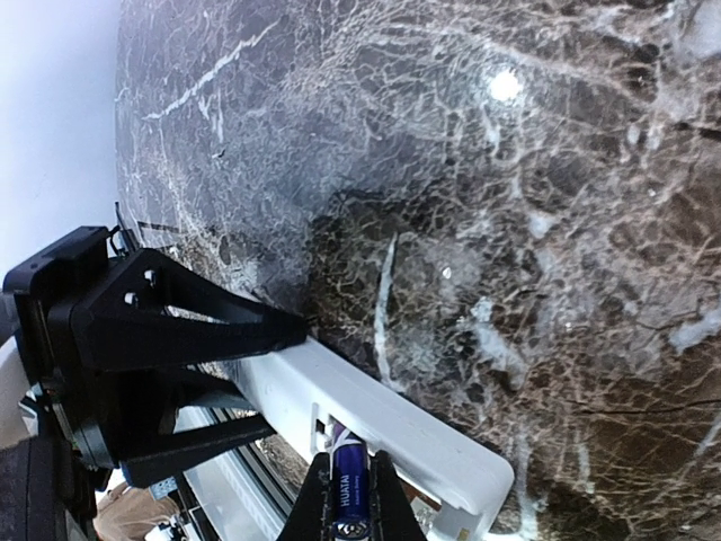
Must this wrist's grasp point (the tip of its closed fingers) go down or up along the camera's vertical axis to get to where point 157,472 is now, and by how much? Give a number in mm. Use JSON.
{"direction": "down", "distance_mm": 27}

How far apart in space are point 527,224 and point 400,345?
0.172ft

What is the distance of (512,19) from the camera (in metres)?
0.063

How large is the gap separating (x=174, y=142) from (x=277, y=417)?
20.8 centimetres

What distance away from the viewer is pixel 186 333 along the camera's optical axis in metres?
0.111

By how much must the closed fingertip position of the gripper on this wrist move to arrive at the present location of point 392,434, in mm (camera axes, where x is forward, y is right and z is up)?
(1, 11, 9)

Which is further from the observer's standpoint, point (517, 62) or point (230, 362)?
point (230, 362)

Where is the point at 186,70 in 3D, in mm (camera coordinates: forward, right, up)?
(208, -104, 128)

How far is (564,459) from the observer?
73mm

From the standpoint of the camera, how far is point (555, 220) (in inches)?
2.66

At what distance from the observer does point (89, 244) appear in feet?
0.403

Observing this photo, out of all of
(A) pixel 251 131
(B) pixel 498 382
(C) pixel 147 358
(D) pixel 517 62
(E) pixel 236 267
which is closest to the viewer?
(D) pixel 517 62

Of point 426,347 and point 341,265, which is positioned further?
point 341,265

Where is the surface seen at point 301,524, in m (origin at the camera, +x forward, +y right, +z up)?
(0.061, -0.009, -0.047)

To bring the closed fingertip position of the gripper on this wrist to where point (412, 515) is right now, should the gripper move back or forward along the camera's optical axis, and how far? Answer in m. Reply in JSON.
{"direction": "back", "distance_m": 0.030}

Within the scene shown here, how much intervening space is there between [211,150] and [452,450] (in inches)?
7.16

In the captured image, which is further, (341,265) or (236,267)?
(236,267)

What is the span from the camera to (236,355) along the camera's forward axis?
0.123 meters

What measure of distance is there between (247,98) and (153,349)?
0.358ft

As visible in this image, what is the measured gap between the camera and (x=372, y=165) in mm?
103

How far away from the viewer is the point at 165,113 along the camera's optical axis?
0.259m

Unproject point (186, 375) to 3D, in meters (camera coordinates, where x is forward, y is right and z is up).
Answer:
(0.170, -0.079, -0.050)

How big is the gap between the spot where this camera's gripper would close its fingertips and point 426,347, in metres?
0.038

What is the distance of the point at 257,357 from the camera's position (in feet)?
0.457

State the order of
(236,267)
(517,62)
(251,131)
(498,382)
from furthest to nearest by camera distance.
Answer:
(236,267) → (251,131) → (498,382) → (517,62)

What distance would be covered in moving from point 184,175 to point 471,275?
215 millimetres

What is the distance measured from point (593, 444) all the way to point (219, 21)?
22.6 centimetres
